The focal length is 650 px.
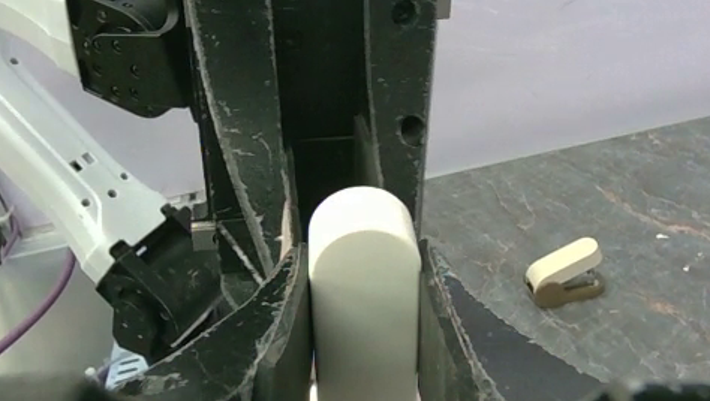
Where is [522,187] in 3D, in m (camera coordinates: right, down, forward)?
(0.180, -0.014, 0.693)

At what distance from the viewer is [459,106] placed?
0.79m

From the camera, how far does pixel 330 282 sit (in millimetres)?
123

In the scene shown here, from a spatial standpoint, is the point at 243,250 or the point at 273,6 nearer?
the point at 273,6

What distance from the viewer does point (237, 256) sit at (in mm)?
207

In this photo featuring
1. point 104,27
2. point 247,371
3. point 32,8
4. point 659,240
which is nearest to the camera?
point 247,371

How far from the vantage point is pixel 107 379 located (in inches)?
22.07

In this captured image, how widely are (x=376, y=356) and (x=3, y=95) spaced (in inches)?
15.73

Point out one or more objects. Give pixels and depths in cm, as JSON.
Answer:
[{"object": "stapler", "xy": [366, 304], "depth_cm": 12.5}]

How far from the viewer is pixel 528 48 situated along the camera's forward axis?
76.2 cm

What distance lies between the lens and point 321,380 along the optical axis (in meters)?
0.13

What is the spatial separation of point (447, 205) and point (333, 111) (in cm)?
50.4

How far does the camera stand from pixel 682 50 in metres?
0.79

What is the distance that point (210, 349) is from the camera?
0.09m

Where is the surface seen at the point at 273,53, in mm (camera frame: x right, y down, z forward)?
(-22, -40, 174)

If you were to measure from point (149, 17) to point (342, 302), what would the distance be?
0.22 m

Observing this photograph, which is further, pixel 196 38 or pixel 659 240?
pixel 659 240
